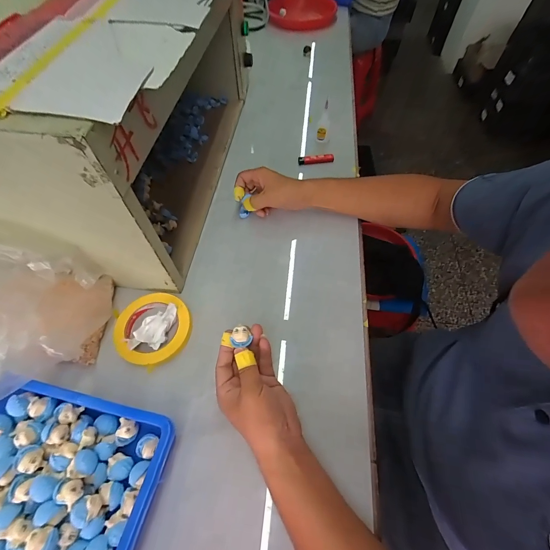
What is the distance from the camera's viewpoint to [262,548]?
0.31 metres

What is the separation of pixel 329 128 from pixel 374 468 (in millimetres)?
642

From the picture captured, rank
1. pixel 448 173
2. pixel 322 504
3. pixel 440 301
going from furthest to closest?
pixel 448 173
pixel 440 301
pixel 322 504

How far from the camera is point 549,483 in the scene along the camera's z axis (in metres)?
0.22

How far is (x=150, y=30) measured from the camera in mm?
339

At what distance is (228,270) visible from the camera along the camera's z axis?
0.50 meters

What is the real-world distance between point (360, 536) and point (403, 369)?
0.30 meters

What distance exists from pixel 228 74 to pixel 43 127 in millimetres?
588

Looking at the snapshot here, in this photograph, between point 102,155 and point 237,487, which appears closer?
point 102,155

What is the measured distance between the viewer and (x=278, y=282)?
0.48 metres

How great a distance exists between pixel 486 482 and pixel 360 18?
174.0 cm

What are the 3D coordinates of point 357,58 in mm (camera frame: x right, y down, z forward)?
(424, -1117, 1473)

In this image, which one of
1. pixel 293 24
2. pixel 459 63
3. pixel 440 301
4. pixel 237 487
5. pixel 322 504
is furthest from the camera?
pixel 459 63

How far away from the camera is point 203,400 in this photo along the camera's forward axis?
15.42 inches

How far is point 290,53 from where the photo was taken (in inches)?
34.74

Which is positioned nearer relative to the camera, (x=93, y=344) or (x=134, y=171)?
(x=134, y=171)

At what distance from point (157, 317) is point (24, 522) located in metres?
0.24

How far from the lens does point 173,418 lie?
378mm

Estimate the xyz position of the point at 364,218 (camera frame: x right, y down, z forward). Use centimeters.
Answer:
(16.6, -10.6, 53.2)

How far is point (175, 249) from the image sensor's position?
50.4cm

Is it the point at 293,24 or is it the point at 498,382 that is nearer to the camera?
the point at 498,382

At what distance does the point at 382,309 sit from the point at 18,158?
76.0 cm

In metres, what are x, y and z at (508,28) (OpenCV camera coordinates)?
(1.434, -1.513, 1.748)
